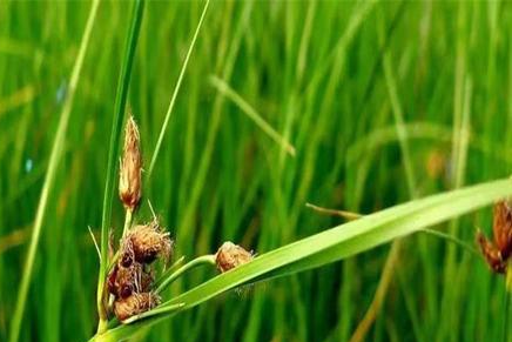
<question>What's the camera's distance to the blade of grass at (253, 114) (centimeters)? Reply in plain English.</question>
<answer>Looks like 50.7 cm.</answer>
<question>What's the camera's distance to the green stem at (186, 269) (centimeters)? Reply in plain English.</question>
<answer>Looks like 30.9 cm.</answer>
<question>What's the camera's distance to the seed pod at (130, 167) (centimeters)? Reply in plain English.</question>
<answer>Looks like 30.9 cm.</answer>
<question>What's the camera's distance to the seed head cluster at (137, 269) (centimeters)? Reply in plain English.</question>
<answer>Looks like 30.6 cm.</answer>
